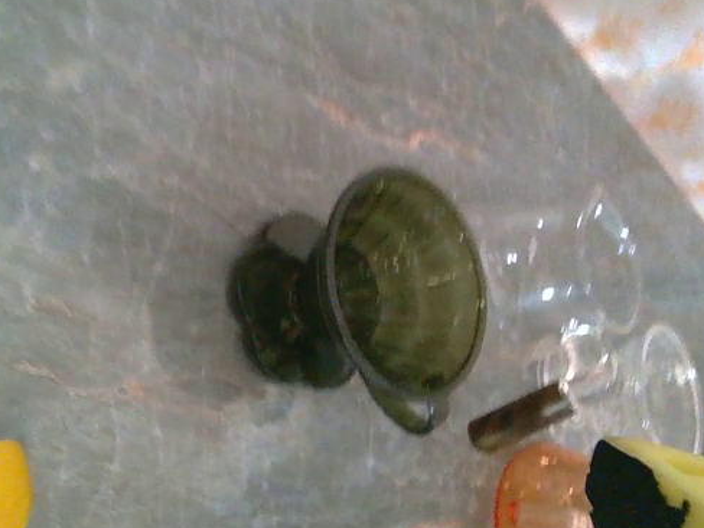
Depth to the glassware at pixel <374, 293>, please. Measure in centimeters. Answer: About 30.5 cm from the camera.
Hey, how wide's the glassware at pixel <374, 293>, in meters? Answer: I'd say 0.126 m.
